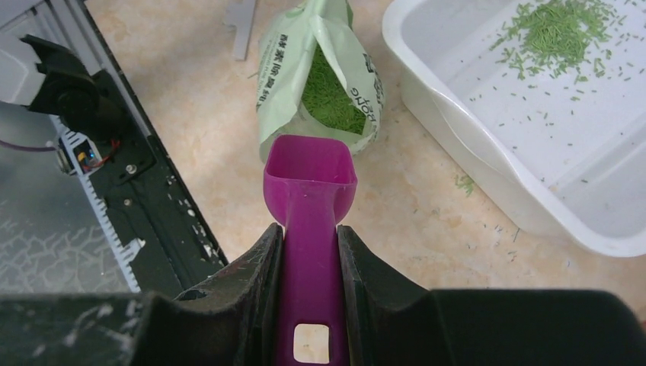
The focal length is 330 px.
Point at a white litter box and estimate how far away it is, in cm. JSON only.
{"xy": [557, 164], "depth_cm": 41.9}
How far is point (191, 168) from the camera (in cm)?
49.0
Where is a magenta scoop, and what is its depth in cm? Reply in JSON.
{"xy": [326, 196], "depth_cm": 16.7}
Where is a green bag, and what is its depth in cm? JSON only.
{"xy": [310, 30], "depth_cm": 27.1}
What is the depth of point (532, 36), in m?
0.459
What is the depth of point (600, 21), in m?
0.453
